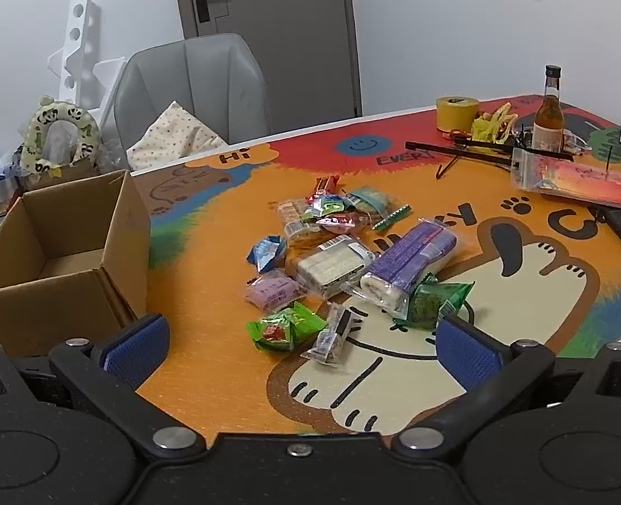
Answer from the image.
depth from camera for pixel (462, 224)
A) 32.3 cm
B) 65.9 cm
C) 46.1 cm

C

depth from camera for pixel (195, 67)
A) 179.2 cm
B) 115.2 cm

B

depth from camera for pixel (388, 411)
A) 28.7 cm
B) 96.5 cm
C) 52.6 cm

A

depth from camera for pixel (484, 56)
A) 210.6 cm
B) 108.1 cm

B

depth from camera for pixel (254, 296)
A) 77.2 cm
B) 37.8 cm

B

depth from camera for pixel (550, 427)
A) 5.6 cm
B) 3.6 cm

A

